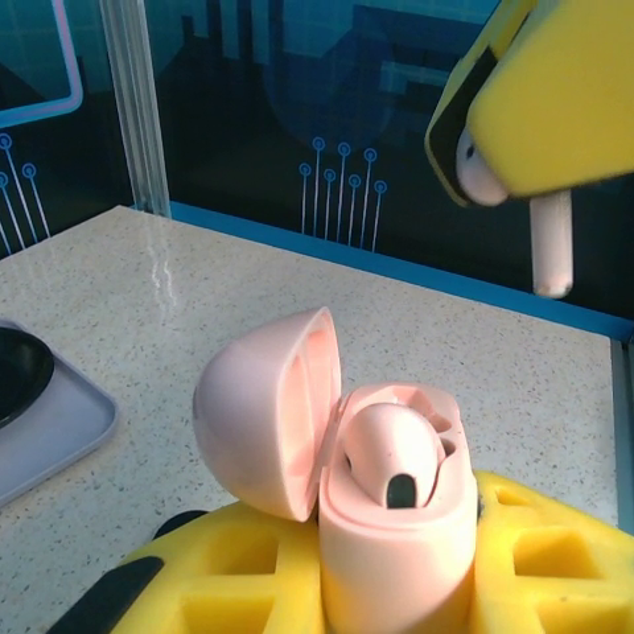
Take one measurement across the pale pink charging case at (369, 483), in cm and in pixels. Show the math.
True size ≈ 4.4 cm
Edge pixels: (252, 331), (467, 610)
Apparent size = √((467 - 252)² + (610 - 331)²) = 352 px
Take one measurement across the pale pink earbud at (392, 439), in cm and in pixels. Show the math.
True size ≈ 1.3 cm
Edge pixels: (392, 403), (392, 507)
Apparent size = 507 - 403 = 104 px
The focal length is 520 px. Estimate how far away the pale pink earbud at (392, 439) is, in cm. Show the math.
Depth = focal length × true size / apparent size = 520 × 1.3 / 104 = 6.5 cm
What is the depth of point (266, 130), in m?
0.692
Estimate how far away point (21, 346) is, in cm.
45.2
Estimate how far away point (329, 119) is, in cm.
65.6
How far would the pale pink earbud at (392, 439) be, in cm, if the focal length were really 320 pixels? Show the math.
Depth = focal length × true size / apparent size = 320 × 1.3 / 104 = 4.0 cm
